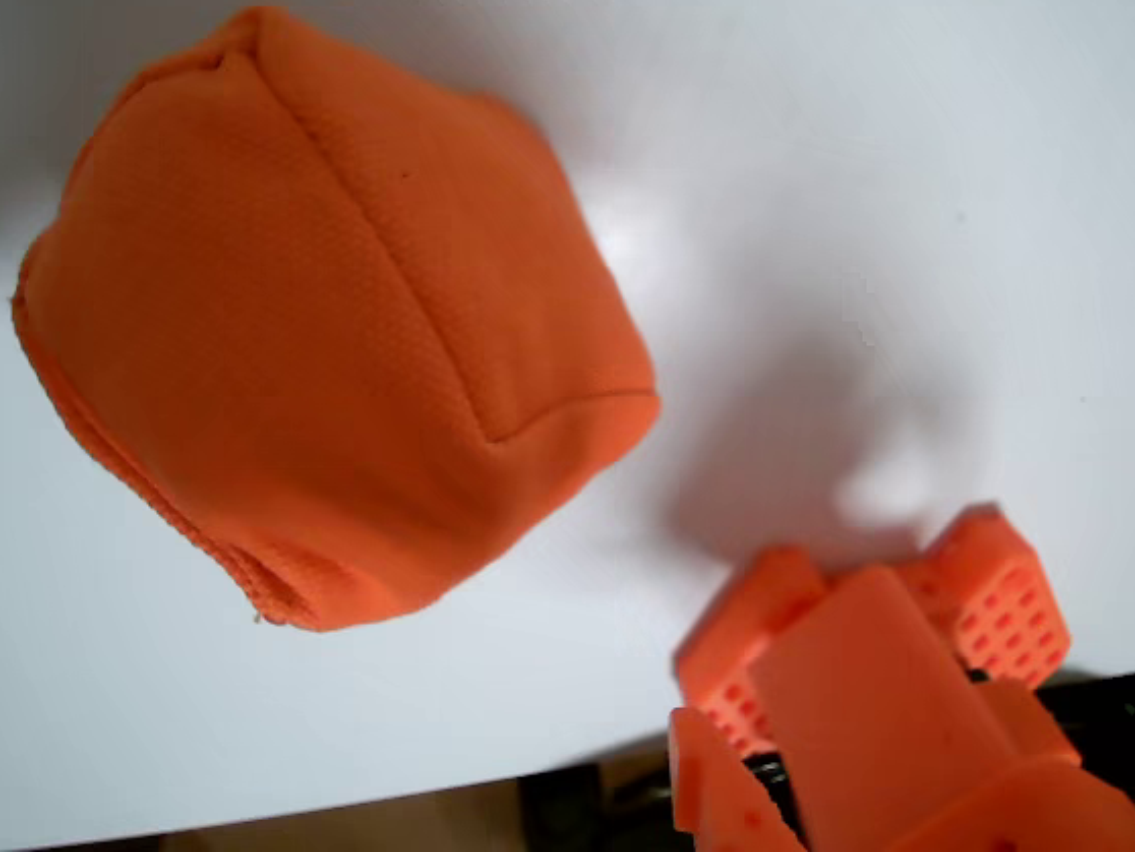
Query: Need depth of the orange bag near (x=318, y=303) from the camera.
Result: Approx. 0.07 meters.
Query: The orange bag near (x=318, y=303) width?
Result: Approx. 0.07 meters.
